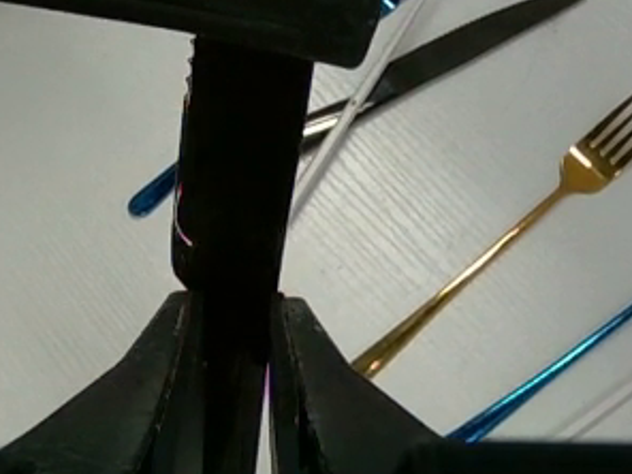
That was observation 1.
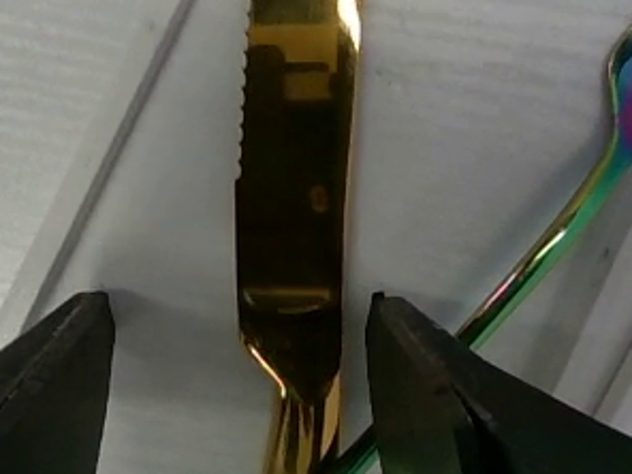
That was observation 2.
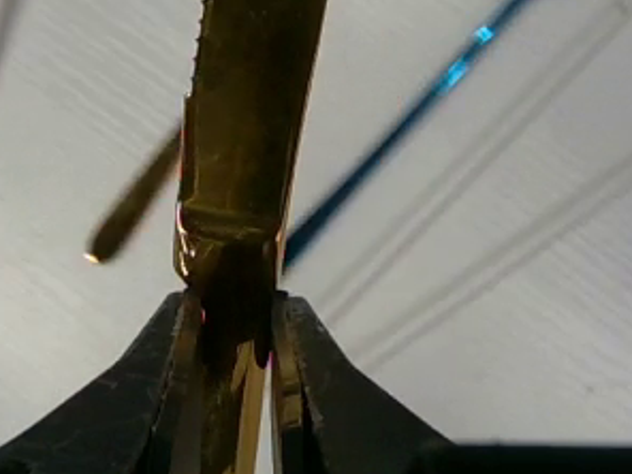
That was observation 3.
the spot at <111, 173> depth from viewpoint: 0.278 m
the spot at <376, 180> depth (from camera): 0.274 m
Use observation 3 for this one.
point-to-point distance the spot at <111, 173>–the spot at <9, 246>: 0.045 m
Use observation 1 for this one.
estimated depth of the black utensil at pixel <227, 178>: 0.138 m
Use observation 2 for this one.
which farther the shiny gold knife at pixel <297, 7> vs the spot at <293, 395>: the spot at <293, 395>
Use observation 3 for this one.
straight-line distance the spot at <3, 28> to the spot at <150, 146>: 0.065 m
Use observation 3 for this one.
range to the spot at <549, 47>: 0.267 m
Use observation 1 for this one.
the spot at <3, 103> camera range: 0.428 m
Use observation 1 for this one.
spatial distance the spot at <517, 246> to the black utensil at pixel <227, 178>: 0.286 m
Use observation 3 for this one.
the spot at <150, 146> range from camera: 0.277 m
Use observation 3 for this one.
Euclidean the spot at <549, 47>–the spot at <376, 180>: 0.067 m
